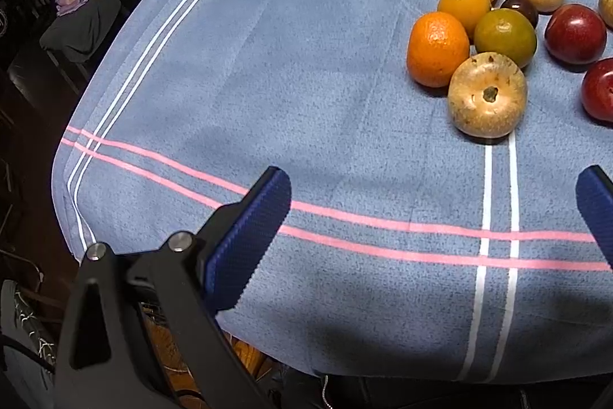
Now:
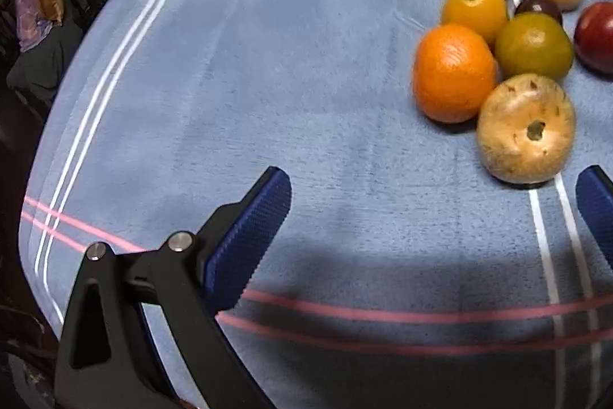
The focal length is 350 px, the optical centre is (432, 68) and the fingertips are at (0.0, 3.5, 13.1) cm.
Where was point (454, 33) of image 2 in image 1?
[438, 17]
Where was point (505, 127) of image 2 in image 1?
[466, 88]
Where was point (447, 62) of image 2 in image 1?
[429, 37]
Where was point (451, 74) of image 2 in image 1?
[431, 46]
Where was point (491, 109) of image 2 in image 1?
[457, 74]
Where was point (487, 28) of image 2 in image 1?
[470, 18]
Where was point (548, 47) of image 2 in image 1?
[512, 35]
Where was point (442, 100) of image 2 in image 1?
[423, 66]
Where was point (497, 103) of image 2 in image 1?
[462, 70]
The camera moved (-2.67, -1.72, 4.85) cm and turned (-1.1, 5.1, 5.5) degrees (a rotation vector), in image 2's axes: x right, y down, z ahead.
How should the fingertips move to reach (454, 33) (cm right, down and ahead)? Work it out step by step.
Same point in image 1: (438, 17)
Lens distortion: small
Without the rotation = (438, 17) rotated by (1.1, -5.1, -5.5) degrees = (402, 11)
Disparity in x = 402 - 454 = -52 px
Pixels from centre = 402 - 432 = -30 px
Depth = (focal length × move right - pixels from centre × move ahead) / disparity = (350 × (-2.67) - (-30) × 4.85) / (-52) = (-934.5 - (-145.5)) / (-52) = -789 / (-52) = 15.2 cm
Right of the camera = (x - centre x) × depth / focal length = (454 - 432) × 15.2 / 350 = 1.0 cm
Down from the camera = (y - centre y) × depth / focal length = (33 - 68) × 15.2 / 350 = -1.5 cm
Offset = (right, down, depth) - fingertips = (1.0, -1.5, 15.2) - (0.0, 3.5, 13.1) = (1.0, -5.0, 2.1) cm
Between the fingers? no
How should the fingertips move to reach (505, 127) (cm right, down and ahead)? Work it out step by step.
Same point in image 1: (466, 88)
Lens distortion: small
Without the rotation = (466, 88) rotated by (1.1, -5.1, -5.5) degrees = (436, 79)
Disparity in x = 436 - 505 = -69 px
Pixels from centre = 436 - 432 = 4 px
Depth = (focal length × move right - pixels from centre × move ahead) / disparity = (350 × (-2.67) - 4 × 4.85) / (-69) = (-934.5 - 19.4) / (-69) = -953.9 / (-69) = 13.8 cm
Right of the camera = (x - centre x) × depth / focal length = (505 - 432) × 13.8 / 350 = 2.9 cm
Down from the camera = (y - centre y) × depth / focal length = (127 - 68) × 13.8 / 350 = 2.3 cm
Offset = (right, down, depth) - fingertips = (2.9, 2.3, 13.8) - (0.0, 3.5, 13.1) = (2.9, -1.2, 0.7) cm
Between the fingers? maybe
